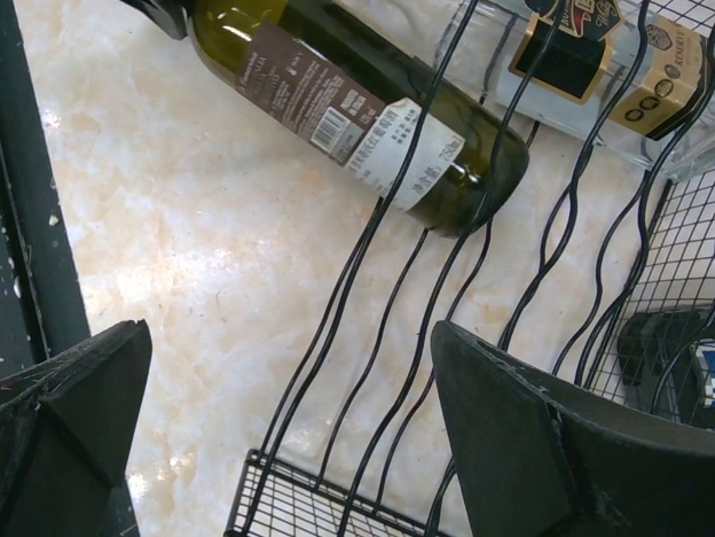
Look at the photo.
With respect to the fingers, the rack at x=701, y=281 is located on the right.
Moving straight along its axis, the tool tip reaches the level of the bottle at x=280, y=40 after 17.9 cm.
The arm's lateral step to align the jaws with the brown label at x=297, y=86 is 0.3 cm to the right.
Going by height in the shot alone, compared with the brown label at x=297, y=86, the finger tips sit lower.
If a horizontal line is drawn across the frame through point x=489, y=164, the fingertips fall below it.
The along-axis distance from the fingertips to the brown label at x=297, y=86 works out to 16.6 cm.
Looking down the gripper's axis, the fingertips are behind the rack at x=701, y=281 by 13.1 cm.
